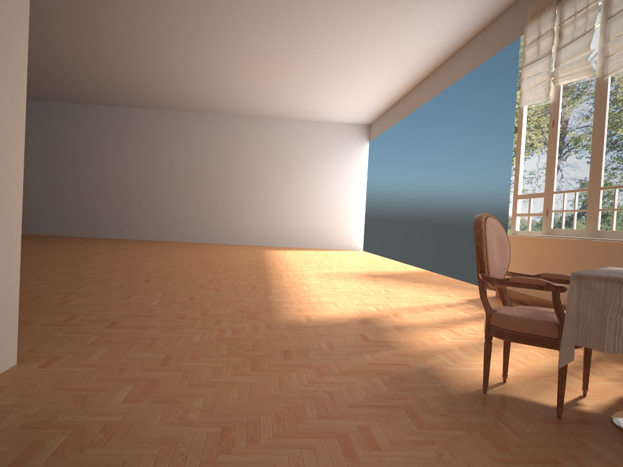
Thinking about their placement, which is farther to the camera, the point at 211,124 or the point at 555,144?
the point at 211,124

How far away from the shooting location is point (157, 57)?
11.0m

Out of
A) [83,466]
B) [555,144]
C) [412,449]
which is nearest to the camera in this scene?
[83,466]

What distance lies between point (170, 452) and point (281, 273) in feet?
21.6

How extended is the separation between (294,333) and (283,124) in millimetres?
13529

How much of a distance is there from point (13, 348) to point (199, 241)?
14.0 m

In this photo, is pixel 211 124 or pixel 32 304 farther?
pixel 211 124

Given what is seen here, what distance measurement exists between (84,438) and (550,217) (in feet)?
17.9

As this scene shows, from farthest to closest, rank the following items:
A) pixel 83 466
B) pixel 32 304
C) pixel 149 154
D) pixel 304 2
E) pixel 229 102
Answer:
1. pixel 149 154
2. pixel 229 102
3. pixel 304 2
4. pixel 32 304
5. pixel 83 466

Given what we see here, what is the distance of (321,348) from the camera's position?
3571 millimetres

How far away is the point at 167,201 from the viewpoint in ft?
54.3

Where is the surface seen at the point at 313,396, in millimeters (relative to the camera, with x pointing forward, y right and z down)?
(2568, 7, 746)

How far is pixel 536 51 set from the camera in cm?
647

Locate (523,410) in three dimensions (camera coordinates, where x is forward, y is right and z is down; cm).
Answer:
(254, 100, 80)

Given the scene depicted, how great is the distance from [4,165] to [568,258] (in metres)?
4.95

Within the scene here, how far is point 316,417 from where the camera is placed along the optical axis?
2297 millimetres

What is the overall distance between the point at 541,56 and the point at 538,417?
16.9ft

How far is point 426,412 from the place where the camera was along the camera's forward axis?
7.98ft

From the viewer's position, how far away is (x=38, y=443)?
1.90 m

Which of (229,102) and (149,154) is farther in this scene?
(149,154)

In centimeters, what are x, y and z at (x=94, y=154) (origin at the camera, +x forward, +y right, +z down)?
(1629, -655, -260)

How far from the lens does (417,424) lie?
2.28 meters

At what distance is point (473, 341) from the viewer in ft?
13.3
